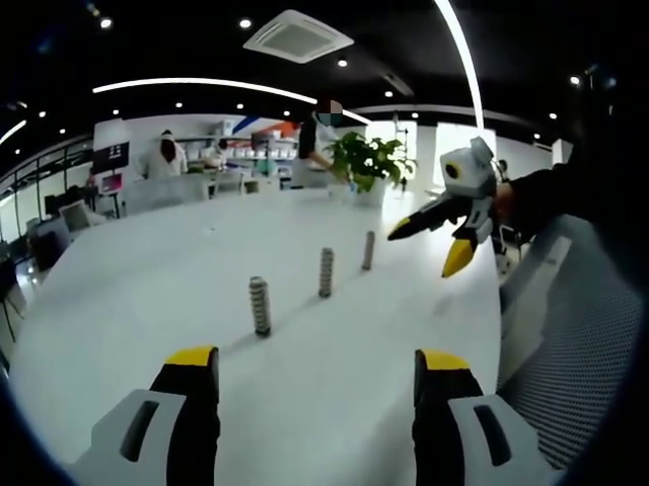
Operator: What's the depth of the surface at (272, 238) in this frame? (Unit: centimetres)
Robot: About 45.7 centimetres from the camera.
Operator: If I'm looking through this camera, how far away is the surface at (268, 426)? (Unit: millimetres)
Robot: That's 101 millimetres.
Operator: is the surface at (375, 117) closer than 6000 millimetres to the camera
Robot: Yep.
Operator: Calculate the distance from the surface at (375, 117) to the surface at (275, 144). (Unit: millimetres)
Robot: ~2743 millimetres
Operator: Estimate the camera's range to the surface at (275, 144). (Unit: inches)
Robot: 148.1 inches.
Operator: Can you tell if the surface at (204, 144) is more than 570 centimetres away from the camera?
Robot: Nope.
